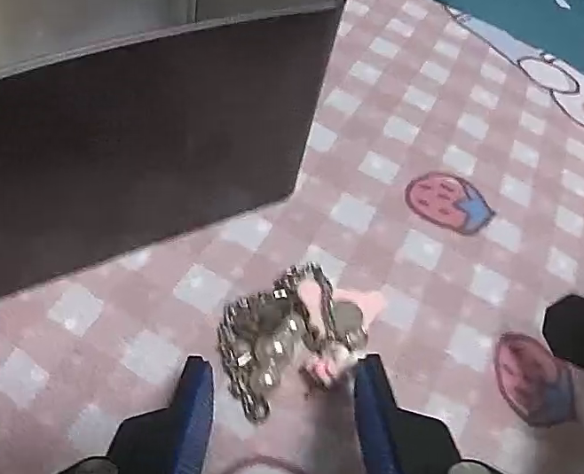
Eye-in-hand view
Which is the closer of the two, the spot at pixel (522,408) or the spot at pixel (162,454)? the spot at pixel (162,454)
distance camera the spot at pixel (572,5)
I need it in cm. roughly 105.5 cm
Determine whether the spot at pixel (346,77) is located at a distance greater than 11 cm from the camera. yep
